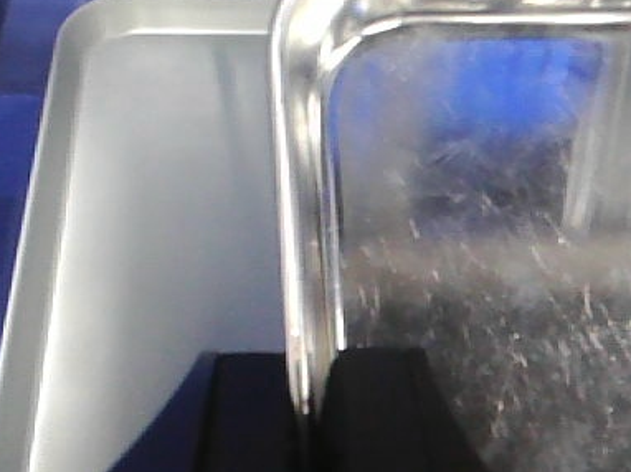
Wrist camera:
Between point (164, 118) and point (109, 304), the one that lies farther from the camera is point (164, 118).
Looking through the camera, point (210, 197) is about 30.7 centimetres away.
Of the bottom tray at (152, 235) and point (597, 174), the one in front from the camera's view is point (597, 174).
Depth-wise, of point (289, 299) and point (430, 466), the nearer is point (430, 466).
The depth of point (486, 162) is 18.8 centimetres.
